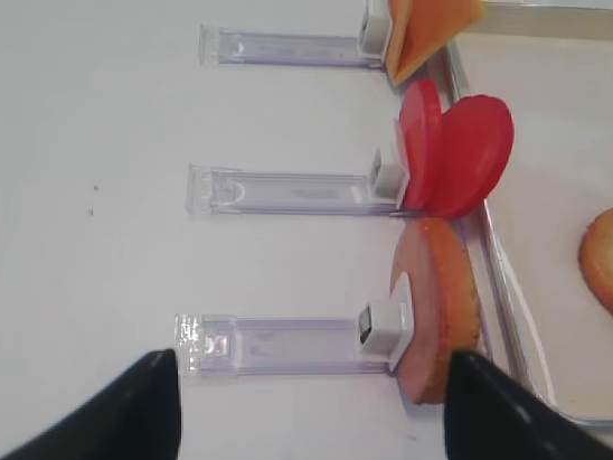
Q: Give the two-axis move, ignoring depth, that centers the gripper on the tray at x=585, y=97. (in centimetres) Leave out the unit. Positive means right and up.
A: [23.3, 1.5]
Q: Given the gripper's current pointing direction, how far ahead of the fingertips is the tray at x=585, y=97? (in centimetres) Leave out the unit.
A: 36.9
